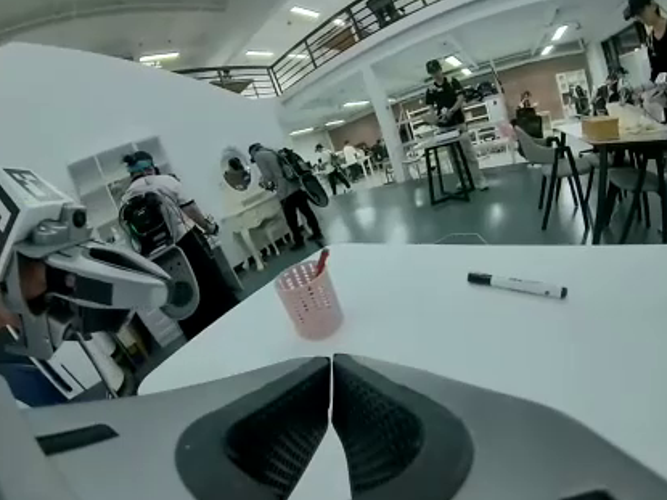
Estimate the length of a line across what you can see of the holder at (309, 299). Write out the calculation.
Real size ≈ 8.0 cm
Edge pixels: (288, 312), (333, 290)
Size in pixels = √((333 - 288)² + (312 - 290)²) = 50 px
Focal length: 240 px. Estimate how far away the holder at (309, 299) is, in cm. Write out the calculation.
Depth = focal length · real size / size in pixels = 240 · 8.0 / 50 = 38.4 cm
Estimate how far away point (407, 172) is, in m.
4.602
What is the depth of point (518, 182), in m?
2.704
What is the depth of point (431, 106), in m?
2.941
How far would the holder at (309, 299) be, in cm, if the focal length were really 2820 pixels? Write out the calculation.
Depth = focal length · real size / size in pixels = 2820 · 8.0 / 50 = 451.2 cm
